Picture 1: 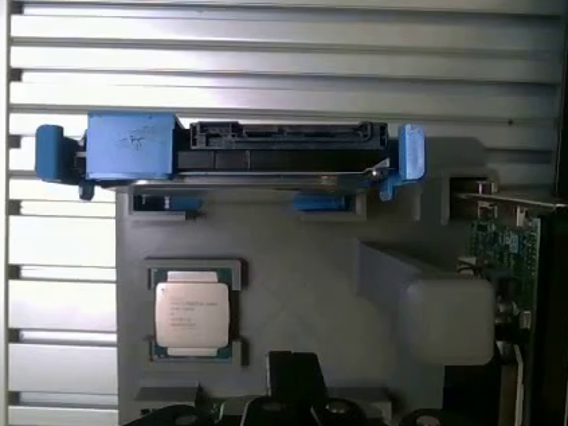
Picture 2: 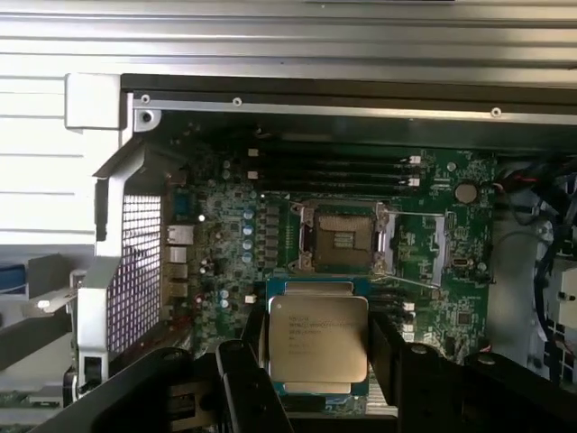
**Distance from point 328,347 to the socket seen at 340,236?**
~21.3 cm

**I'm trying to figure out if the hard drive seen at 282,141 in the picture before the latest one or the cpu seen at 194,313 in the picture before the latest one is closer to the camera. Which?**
the hard drive

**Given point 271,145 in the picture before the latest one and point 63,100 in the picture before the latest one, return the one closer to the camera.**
point 271,145 in the picture before the latest one

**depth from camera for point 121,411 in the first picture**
~30.7 cm

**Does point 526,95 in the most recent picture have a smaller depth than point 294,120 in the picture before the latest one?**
yes

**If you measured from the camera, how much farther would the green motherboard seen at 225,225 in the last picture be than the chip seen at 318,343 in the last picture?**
~21.1 cm

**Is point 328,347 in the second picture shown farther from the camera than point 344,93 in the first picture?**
no

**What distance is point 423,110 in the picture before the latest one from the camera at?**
~32.1 cm

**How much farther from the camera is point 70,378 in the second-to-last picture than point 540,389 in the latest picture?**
23.0 cm

